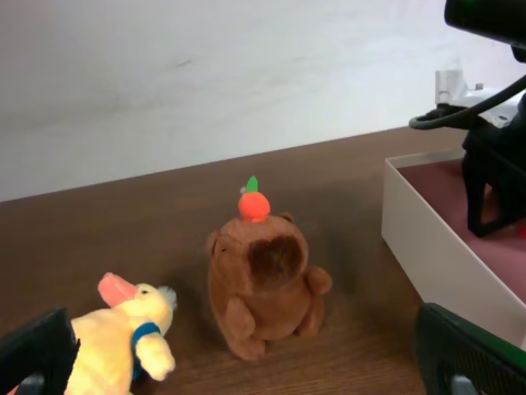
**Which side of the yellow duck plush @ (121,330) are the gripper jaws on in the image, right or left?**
right

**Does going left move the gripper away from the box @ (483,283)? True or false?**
true

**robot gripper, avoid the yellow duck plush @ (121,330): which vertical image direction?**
up

